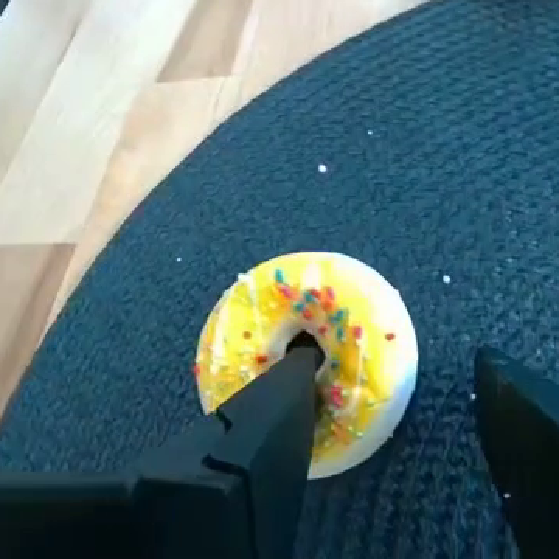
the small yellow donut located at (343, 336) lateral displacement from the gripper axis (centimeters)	1.2 to the left
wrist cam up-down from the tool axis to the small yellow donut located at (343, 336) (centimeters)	1.0 up
